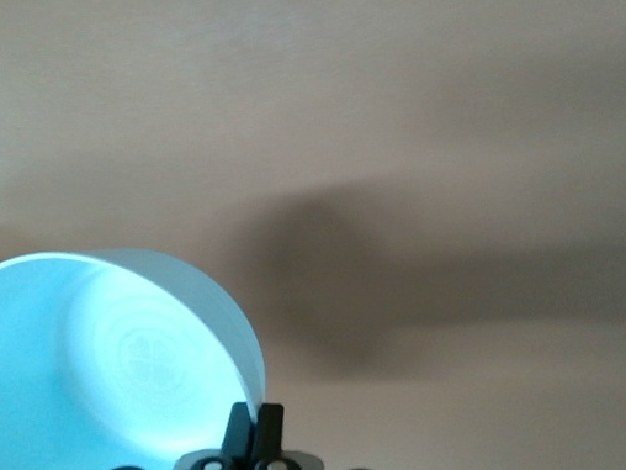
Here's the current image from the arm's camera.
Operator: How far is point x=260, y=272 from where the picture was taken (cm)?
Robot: I'd say 28.7 cm.
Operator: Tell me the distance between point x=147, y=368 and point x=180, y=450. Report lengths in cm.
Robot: Around 3.8 cm.
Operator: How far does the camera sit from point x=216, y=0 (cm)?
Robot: It's 24.0 cm away.
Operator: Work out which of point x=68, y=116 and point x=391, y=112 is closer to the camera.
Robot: It looks like point x=391, y=112 is nearer.
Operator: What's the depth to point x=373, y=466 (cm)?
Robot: 31.8 cm or so.
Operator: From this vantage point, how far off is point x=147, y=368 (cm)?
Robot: The depth is 18.9 cm.
